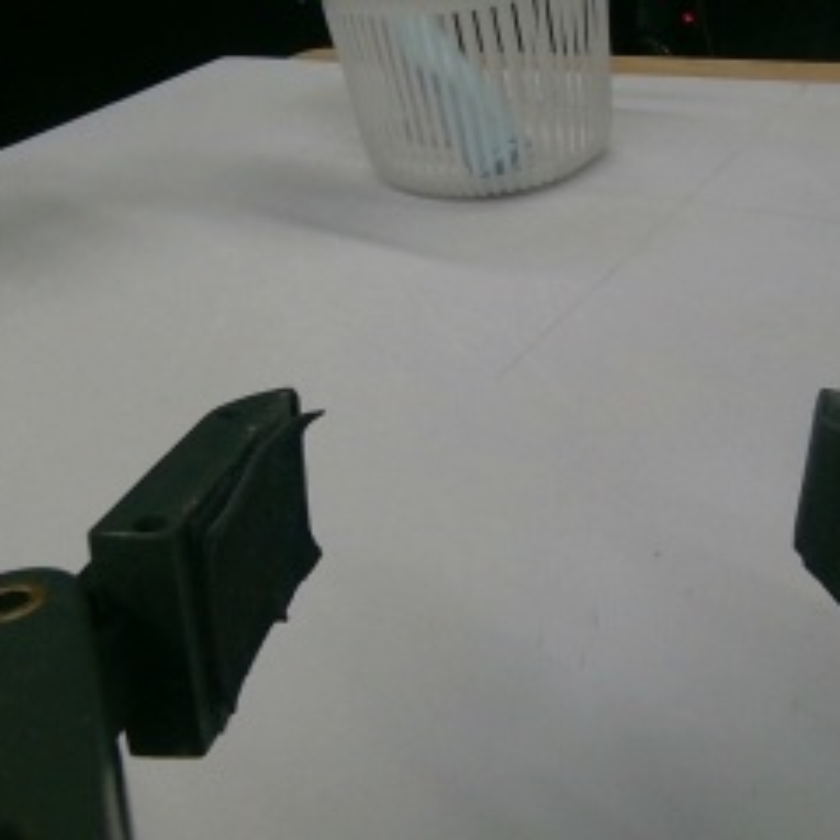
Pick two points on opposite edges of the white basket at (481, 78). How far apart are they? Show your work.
True size ≈ 11.7 cm
Opposite edges: (351, 98), (610, 98)
Size in pixels = 610 - 351 = 259 px
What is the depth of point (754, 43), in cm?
158.4
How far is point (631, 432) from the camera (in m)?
0.21
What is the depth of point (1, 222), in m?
0.43
